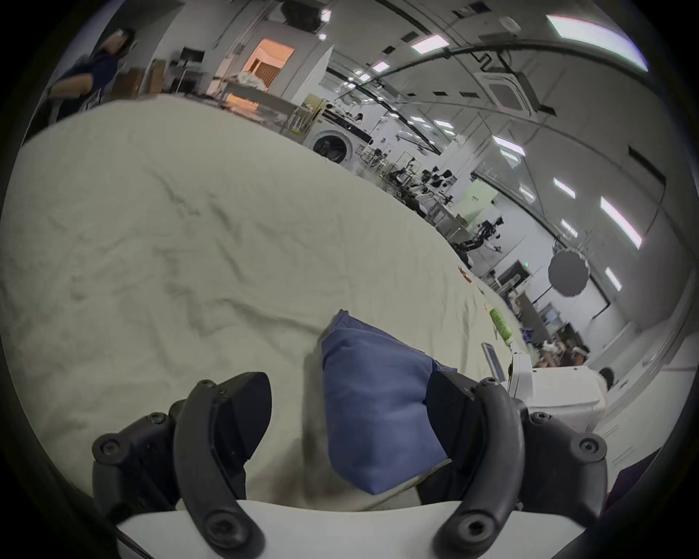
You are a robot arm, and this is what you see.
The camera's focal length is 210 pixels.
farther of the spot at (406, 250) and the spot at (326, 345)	the spot at (406, 250)
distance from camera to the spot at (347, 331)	8 in
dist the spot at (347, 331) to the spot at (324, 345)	1 in
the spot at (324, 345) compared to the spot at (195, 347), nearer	the spot at (195, 347)
